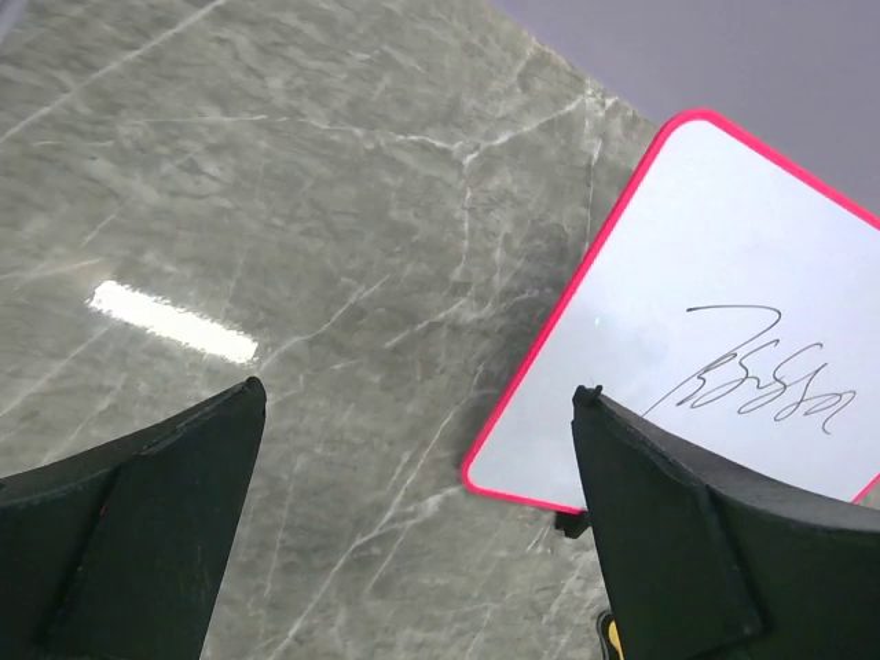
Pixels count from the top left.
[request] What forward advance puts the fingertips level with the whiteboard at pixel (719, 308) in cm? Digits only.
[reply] 17.1
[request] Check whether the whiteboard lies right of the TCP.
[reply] Yes.
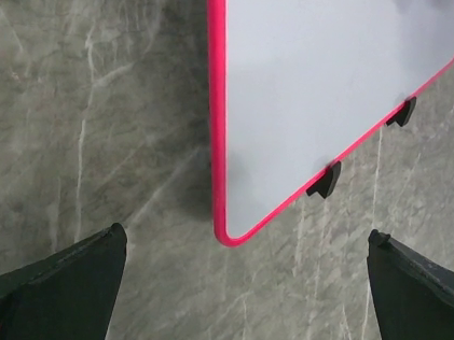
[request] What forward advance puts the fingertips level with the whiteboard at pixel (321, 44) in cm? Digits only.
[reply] 13.5
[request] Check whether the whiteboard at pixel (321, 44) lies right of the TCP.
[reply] Yes.
